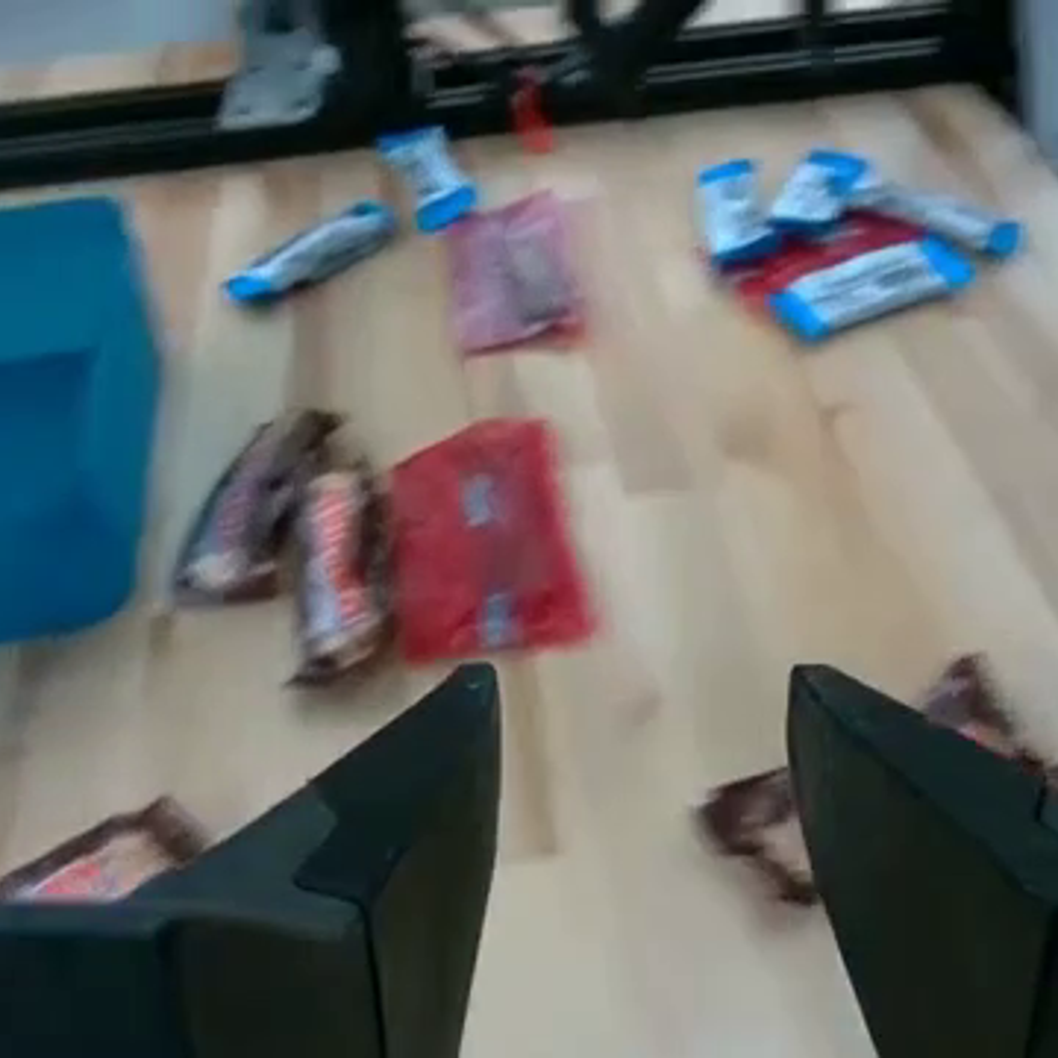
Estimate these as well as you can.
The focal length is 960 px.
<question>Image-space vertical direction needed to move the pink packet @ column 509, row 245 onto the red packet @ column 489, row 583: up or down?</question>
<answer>Down.</answer>
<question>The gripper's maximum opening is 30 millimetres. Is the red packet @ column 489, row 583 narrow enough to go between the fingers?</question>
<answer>No.</answer>
